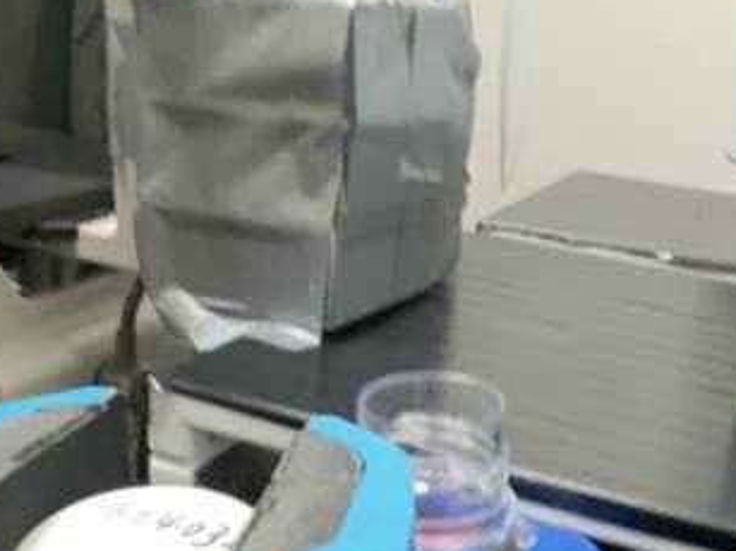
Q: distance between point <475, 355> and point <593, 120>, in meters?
0.773 m.
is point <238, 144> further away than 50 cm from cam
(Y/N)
N.
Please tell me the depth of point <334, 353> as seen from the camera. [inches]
14.2 in.
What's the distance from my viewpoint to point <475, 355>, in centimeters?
36.8 cm.
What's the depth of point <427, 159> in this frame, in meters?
0.401 m.
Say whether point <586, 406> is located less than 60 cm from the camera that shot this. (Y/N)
Y.
